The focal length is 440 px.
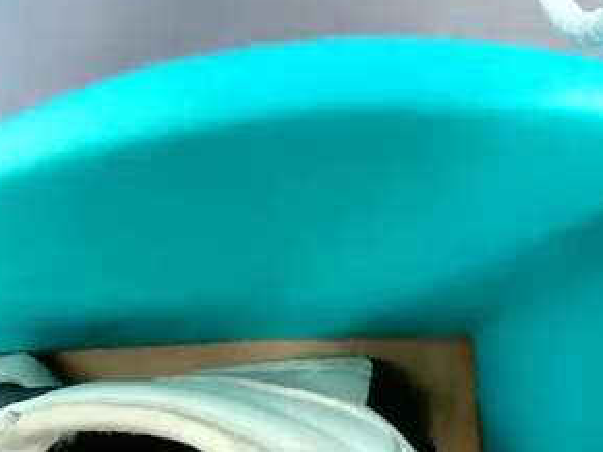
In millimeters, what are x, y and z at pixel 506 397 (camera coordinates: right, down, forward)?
(58, 48, 109)

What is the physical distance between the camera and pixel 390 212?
5.4 cm

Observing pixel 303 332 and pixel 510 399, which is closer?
pixel 510 399

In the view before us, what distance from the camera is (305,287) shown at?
0.285 feet

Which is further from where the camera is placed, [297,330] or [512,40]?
[512,40]

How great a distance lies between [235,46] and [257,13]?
2.7cm

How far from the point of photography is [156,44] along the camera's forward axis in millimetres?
236

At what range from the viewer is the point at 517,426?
0.099 m

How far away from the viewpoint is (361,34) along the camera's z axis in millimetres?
214

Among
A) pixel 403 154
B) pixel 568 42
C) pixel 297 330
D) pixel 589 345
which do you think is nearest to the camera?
pixel 403 154

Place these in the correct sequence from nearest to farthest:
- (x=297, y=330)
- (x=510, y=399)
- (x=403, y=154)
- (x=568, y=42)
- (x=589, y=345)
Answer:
(x=403, y=154) < (x=589, y=345) < (x=510, y=399) < (x=297, y=330) < (x=568, y=42)

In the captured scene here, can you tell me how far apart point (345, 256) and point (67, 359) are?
16.1 centimetres

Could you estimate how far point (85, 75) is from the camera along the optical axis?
240 mm

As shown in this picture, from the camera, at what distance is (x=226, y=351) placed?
0.523 ft

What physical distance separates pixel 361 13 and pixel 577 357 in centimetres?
20.9

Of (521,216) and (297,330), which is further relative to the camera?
(297,330)

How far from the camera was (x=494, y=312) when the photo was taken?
0.108 m

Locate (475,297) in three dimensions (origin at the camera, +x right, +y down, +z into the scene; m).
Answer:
(0.039, 0.016, 0.092)

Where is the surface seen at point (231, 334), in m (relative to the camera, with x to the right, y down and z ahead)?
(-0.024, 0.034, 0.140)

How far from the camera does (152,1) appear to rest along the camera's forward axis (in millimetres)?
255

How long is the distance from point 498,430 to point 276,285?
8.8 cm

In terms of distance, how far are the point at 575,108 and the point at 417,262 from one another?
0.043 m

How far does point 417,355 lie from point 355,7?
0.186 metres
